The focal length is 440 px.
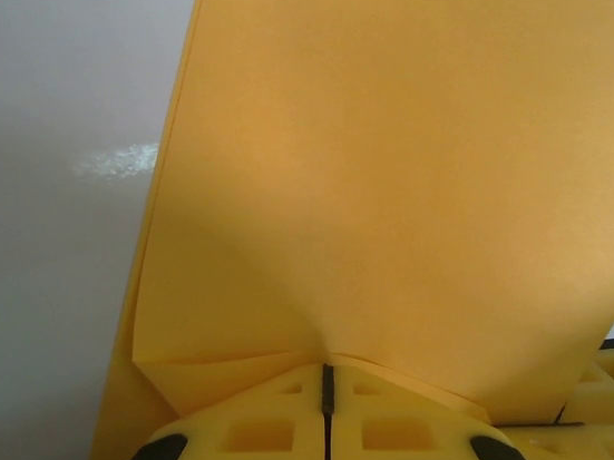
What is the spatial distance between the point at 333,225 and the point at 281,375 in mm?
31

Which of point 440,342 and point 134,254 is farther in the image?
point 440,342

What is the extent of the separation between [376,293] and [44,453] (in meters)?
0.060

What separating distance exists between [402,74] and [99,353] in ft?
0.215

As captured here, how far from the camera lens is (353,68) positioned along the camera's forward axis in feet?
0.234

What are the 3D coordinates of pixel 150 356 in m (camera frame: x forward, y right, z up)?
(0.072, -0.025, -0.021)

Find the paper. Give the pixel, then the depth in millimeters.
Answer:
(413, 179), 80 millimeters

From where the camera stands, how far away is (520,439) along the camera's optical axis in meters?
0.085

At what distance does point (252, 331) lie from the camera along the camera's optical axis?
8.1 centimetres

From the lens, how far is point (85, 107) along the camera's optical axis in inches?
2.41

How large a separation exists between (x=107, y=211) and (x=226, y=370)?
0.111 feet

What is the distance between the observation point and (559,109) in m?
0.074

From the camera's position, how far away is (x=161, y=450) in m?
0.061

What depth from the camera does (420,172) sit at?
80mm

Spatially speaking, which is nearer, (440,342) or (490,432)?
(490,432)

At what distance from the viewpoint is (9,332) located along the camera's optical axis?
6.0cm

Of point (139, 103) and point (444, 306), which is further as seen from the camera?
point (444, 306)

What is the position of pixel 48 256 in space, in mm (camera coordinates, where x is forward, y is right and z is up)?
(61, -35, -4)
